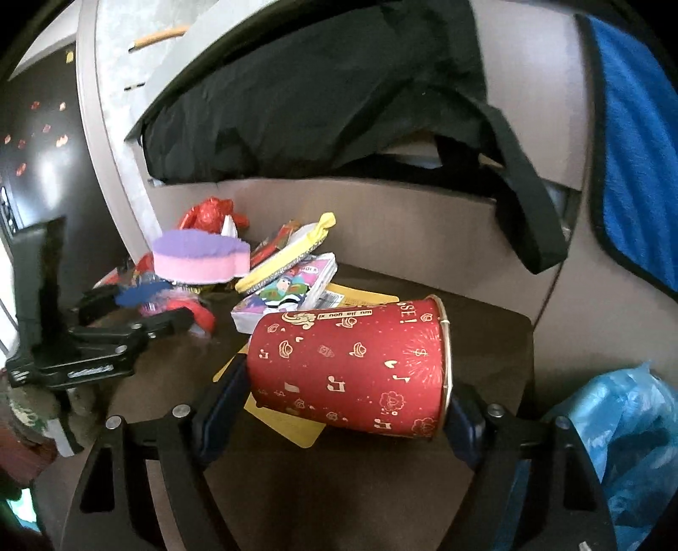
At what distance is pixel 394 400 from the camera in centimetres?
8.6

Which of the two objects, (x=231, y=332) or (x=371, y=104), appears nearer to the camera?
(x=371, y=104)

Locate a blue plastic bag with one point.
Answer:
(615,424)

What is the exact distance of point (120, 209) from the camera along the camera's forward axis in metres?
0.565

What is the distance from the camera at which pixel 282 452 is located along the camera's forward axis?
137 millimetres

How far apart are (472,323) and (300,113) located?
231mm

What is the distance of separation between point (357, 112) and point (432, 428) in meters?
0.204

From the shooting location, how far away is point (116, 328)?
12.9 cm

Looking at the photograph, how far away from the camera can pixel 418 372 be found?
0.279 ft

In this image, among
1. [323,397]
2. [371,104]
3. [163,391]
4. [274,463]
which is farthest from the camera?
[163,391]

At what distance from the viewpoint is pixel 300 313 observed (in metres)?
0.118

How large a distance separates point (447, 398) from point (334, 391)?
0.042 m

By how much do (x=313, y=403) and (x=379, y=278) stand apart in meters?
0.176

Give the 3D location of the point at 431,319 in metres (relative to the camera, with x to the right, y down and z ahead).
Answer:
(0.036, 0.012, 0.094)

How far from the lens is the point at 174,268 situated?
0.658 ft

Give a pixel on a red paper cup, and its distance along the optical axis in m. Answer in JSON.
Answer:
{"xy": [352, 365], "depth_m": 0.093}

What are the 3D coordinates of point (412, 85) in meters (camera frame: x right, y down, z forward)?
(0.049, -0.132, 0.129)

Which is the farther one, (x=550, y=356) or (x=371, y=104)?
(x=550, y=356)

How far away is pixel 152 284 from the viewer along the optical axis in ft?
0.647
